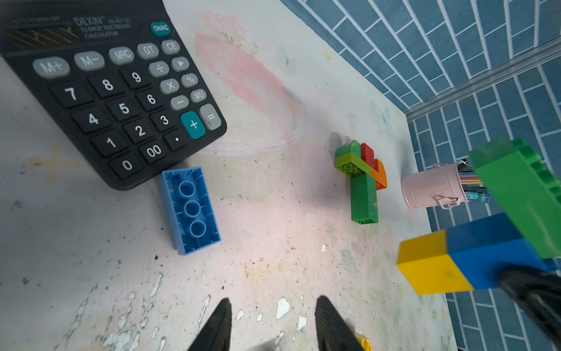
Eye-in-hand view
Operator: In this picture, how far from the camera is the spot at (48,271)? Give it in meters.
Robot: 0.121
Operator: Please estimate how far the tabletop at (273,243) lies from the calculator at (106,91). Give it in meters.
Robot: 0.194
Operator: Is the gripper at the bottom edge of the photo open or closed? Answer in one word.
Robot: Open
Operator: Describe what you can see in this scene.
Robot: A black calculator lies on a worn, pale tabletop with a blue toy brick beside it. Further back are some joined green, red and orange bricks and a pink cup, near a blue tiled wall. At the right, more yellow, blue and green bricks are close to the camera, and two dark gripper fingers show at the bottom edge.
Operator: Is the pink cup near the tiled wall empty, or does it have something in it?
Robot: It has thin, pencil-like sticks in it.
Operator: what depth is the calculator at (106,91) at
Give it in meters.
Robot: 0.139
